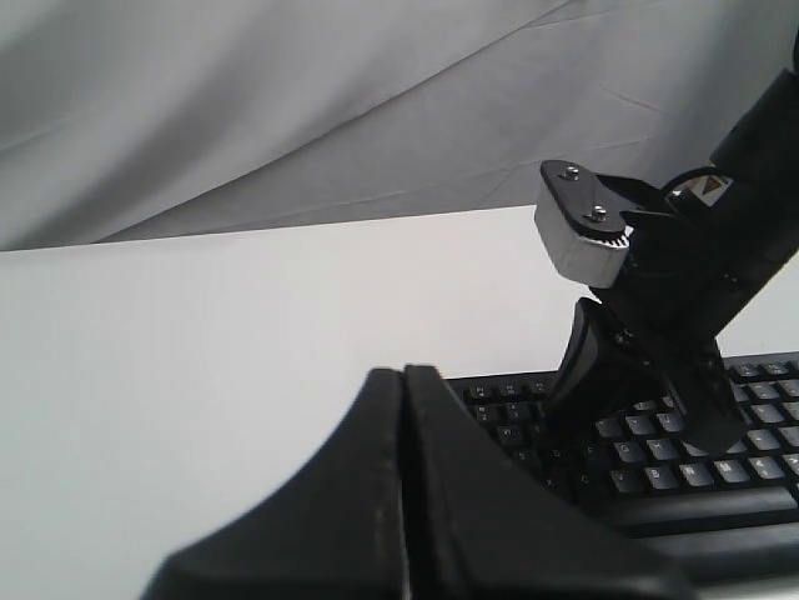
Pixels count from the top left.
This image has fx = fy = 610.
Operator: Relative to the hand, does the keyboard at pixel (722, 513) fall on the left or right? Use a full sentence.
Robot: Relative to my fingers, the keyboard at pixel (722, 513) is on my right.
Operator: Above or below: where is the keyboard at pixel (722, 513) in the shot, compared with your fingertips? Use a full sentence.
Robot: In the shot, the keyboard at pixel (722, 513) is below the fingertips.
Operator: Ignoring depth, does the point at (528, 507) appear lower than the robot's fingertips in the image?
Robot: Yes.
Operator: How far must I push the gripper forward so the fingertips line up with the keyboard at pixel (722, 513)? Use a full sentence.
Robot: Measured along the approach axis, the fingertips are short of the keyboard at pixel (722, 513) by 5.9 in.
